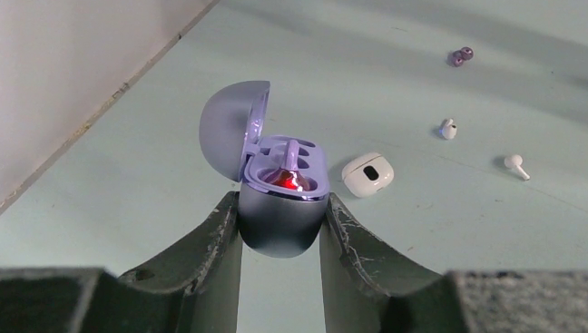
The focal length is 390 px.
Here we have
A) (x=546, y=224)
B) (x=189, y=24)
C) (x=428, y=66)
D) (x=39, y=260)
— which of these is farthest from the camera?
(x=189, y=24)

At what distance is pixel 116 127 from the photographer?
54.7 centimetres

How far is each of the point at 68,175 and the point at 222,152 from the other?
1.531ft

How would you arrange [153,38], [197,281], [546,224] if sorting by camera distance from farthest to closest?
[153,38], [546,224], [197,281]

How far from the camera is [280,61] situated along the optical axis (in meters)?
0.571

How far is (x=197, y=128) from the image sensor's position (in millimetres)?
525

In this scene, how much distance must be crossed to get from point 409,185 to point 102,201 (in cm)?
37.1

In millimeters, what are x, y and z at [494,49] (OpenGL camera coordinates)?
(273, 160, -527)

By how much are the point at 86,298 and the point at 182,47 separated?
63.5cm

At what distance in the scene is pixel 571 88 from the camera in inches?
18.77

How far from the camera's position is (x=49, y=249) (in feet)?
1.503

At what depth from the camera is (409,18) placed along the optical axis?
0.582 meters

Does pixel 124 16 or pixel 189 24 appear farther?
pixel 189 24

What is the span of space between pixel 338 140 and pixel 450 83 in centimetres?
16.8

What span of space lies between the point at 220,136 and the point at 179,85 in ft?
1.559

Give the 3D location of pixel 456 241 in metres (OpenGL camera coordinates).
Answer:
(0.165, -0.076, -0.399)

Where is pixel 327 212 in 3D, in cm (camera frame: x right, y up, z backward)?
(1.1, -1.5, -13.1)

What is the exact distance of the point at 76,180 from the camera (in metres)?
0.507

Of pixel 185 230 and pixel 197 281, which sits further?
pixel 185 230

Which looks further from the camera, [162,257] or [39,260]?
[39,260]

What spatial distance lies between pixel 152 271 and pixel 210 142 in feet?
0.220

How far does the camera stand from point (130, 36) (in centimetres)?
57.9

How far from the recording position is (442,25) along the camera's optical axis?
1.851ft
